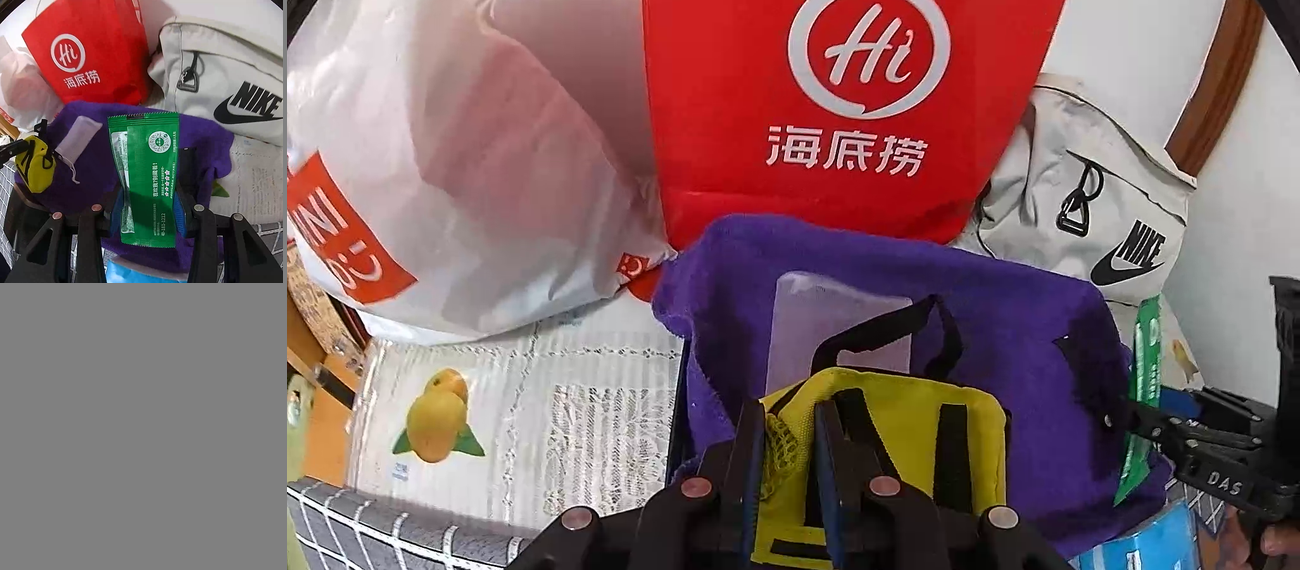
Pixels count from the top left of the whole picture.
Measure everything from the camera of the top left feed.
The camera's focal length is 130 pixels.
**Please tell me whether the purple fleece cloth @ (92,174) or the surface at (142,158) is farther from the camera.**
purple fleece cloth @ (92,174)

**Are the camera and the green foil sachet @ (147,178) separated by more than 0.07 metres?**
yes

